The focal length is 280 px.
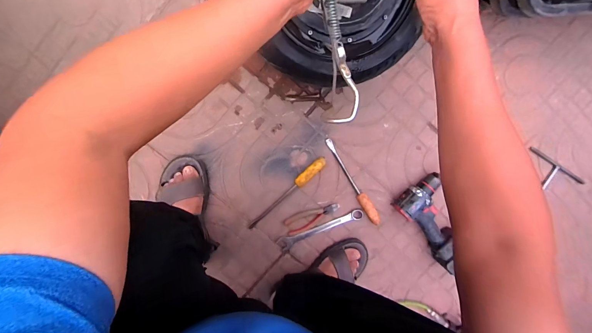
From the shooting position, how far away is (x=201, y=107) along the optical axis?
67.3 cm

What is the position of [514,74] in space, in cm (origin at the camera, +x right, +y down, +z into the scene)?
(56.6, -23.8, 74.1)

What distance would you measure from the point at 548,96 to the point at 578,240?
47.1cm

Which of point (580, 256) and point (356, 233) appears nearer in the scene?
point (356, 233)

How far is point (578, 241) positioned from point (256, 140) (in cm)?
102.4

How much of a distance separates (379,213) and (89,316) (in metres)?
0.71

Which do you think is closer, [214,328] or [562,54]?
[214,328]

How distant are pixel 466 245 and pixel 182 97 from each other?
34.8cm

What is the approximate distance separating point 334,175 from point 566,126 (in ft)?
2.20

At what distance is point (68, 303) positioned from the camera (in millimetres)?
150

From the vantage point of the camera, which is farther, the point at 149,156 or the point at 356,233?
the point at 356,233

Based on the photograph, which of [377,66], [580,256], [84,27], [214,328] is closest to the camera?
[214,328]

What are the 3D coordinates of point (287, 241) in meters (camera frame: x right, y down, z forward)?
(-0.023, 0.200, 0.755)

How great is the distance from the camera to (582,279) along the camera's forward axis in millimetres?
923

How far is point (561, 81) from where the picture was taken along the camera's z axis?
0.76 meters

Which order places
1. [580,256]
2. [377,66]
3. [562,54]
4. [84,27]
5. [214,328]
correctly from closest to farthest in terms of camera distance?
[214,328] < [377,66] < [84,27] < [562,54] < [580,256]

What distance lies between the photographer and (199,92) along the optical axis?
0.28 metres

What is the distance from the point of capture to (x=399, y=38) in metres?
0.51

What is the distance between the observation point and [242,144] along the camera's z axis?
0.71 metres

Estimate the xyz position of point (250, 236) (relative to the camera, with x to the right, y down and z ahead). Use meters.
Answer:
(-0.120, 0.185, 0.752)

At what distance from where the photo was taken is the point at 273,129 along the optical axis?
2.297 feet

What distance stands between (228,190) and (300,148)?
8.30 inches

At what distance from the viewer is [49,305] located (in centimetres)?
14.4
